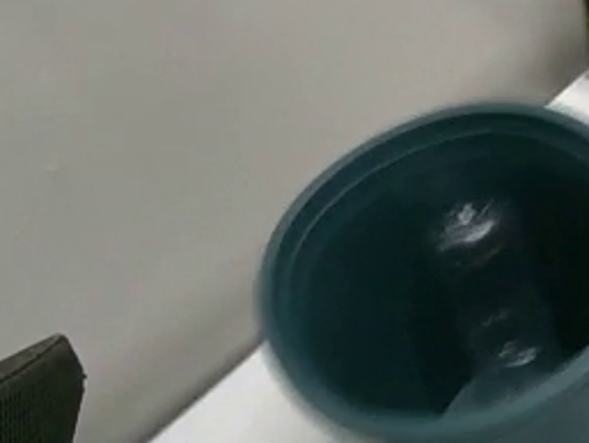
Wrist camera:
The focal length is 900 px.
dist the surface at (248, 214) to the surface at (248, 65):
14.2 cm
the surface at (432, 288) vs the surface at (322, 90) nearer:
the surface at (432, 288)
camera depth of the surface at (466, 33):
83.5 cm
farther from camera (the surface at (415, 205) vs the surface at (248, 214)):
the surface at (248, 214)
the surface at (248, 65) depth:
73.5 cm
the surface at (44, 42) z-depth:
64.2 cm
